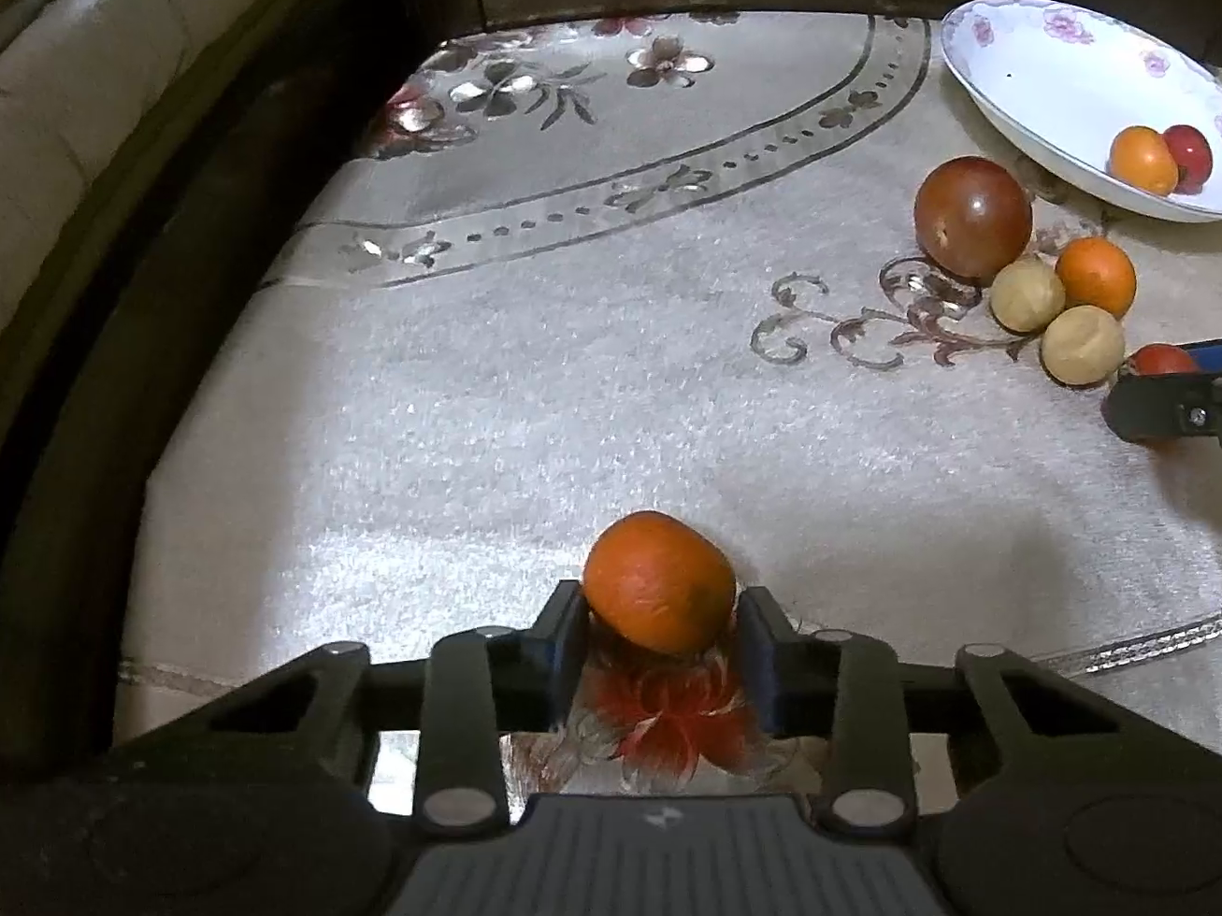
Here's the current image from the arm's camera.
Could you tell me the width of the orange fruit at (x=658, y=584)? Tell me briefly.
The breadth of the orange fruit at (x=658, y=584) is about 3 centimetres.
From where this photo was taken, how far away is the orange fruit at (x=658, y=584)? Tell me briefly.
Seen from the camera, the orange fruit at (x=658, y=584) lies at a depth of 14 centimetres.
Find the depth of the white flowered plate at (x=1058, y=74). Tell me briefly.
The white flowered plate at (x=1058, y=74) has a depth from the camera of 29 centimetres.
